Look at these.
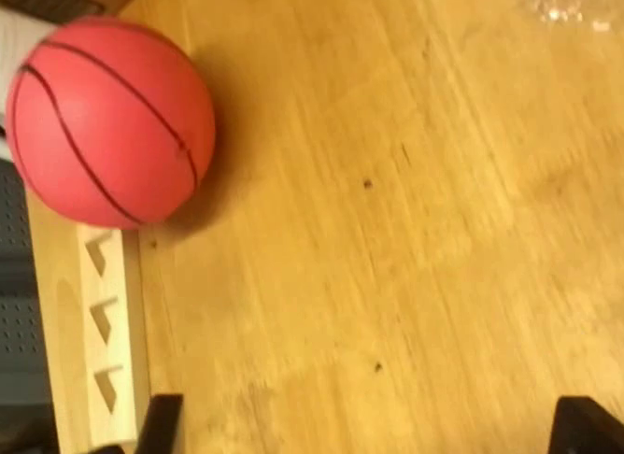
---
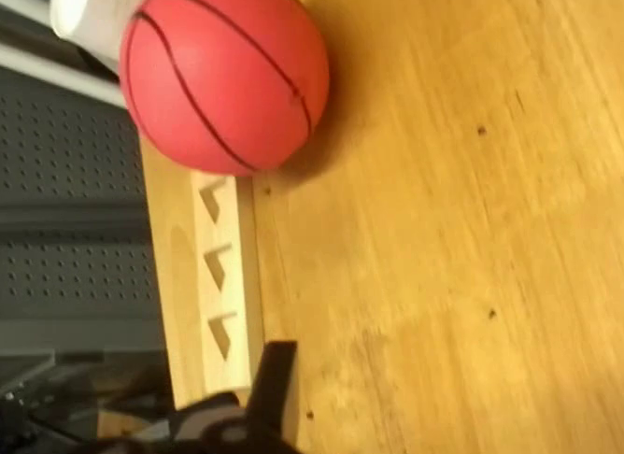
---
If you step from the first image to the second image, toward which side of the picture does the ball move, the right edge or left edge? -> right edge
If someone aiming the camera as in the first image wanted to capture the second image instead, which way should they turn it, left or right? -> left
